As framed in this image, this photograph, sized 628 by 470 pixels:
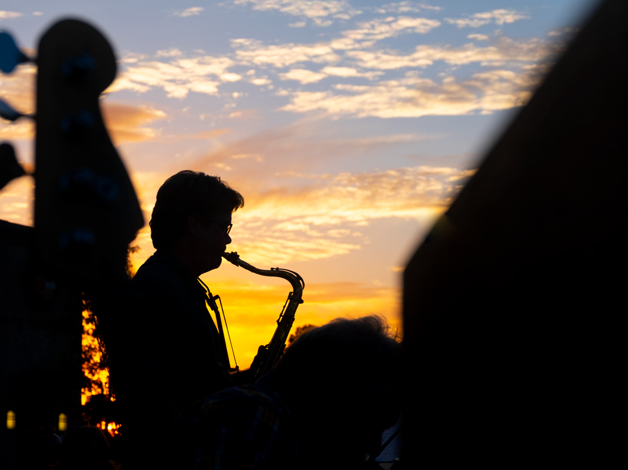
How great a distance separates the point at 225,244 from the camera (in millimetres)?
3445

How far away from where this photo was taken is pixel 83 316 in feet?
97.2

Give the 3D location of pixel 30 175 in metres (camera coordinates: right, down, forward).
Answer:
(-0.79, -0.17, 2.06)

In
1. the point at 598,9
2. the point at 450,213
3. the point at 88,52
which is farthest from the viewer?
the point at 88,52

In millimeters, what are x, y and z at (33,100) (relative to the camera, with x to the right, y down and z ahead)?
(-811, -391, 2129)

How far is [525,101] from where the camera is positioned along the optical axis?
1.33 metres

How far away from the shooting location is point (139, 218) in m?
2.15

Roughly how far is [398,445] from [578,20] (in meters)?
2.54

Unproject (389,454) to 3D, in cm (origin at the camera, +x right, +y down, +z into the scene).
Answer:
(39, 112, 376)

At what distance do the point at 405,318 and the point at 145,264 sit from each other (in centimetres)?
135

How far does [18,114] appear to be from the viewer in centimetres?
208

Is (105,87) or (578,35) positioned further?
(105,87)

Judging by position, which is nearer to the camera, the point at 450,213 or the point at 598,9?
the point at 598,9

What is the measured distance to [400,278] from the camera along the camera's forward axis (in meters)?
2.44

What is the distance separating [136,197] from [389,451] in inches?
83.7

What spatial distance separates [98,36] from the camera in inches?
87.0

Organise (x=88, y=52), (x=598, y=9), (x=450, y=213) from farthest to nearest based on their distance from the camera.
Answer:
(x=88, y=52)
(x=450, y=213)
(x=598, y=9)

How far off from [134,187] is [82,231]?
0.85 feet

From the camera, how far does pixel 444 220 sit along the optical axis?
71.3 inches

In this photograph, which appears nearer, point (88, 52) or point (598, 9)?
point (598, 9)

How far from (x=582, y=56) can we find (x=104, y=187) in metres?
1.33

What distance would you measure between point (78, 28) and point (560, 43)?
4.81 feet

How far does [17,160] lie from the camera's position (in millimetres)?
2084
